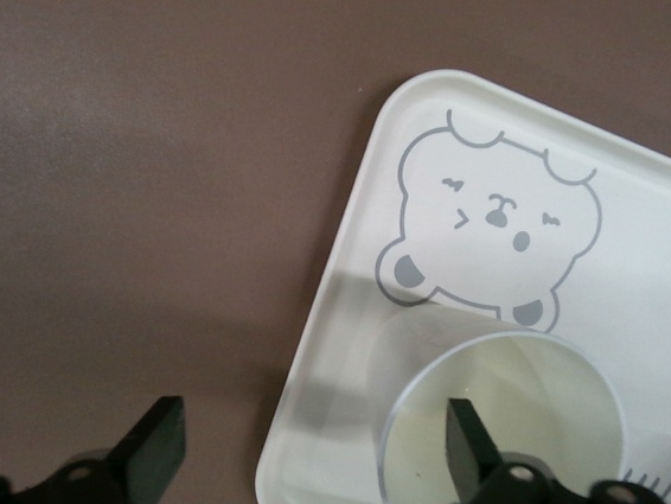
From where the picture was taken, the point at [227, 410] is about 20.9 cm away.
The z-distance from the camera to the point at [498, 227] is 21.0 cm.
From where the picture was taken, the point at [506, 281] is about 21.3 cm away.
